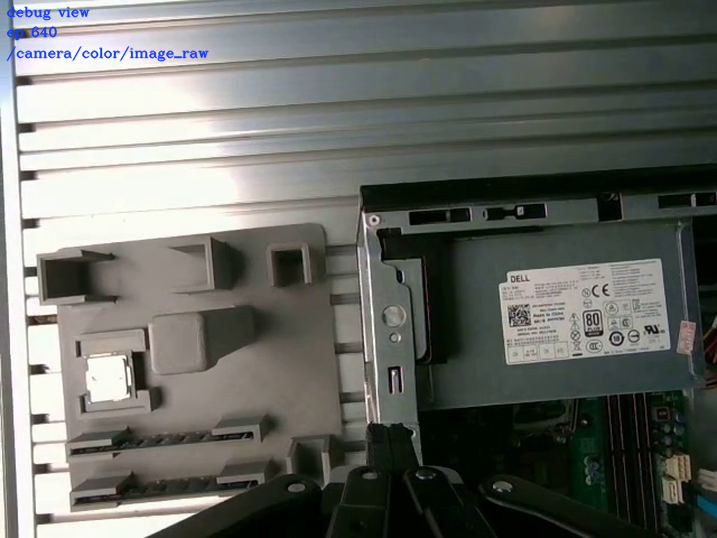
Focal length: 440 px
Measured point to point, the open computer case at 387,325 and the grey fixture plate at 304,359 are 181 millimetres apart.
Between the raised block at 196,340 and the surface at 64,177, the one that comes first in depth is the raised block at 196,340.
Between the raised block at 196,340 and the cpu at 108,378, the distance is 176 millimetres.
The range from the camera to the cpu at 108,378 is 339 millimetres.
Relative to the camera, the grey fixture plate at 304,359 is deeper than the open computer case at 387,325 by 166 millimetres.
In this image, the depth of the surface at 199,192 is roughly 364 millimetres.
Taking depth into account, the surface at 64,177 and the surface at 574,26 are 446 millimetres apart.
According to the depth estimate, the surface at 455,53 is 369 millimetres from the camera.
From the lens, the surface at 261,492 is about 101 millimetres away.
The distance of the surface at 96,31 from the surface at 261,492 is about 416 millimetres.
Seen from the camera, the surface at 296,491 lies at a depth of 103 millimetres.
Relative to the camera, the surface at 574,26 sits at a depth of 371 millimetres.
